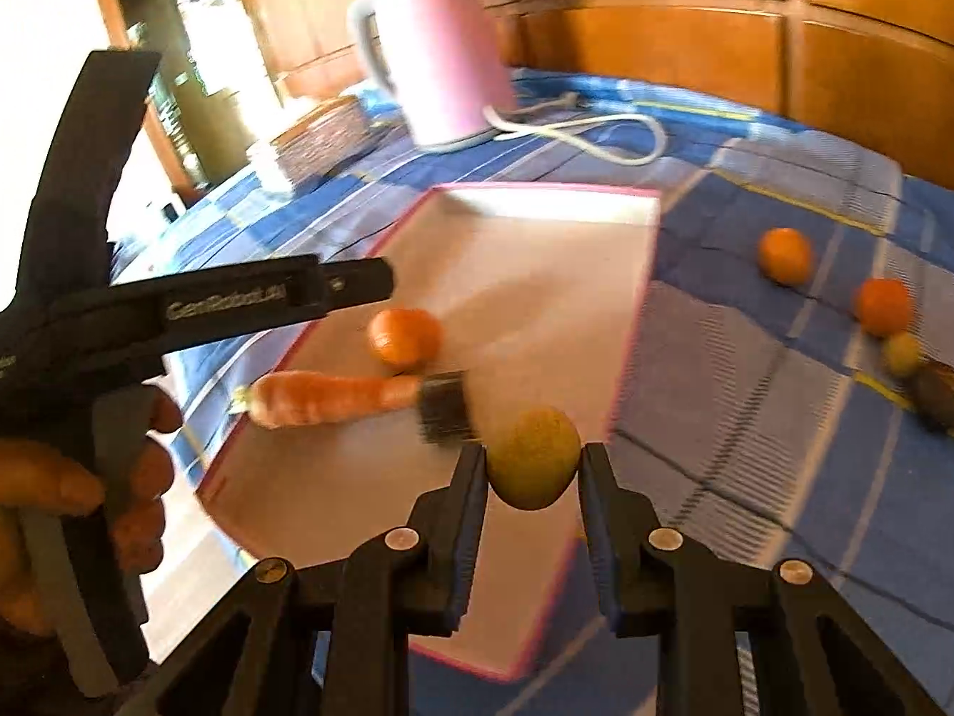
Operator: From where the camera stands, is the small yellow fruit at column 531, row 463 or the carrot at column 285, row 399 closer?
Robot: small yellow fruit
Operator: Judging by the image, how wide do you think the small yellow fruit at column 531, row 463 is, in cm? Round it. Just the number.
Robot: 3
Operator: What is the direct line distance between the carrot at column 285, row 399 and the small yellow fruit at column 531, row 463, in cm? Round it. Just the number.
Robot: 15
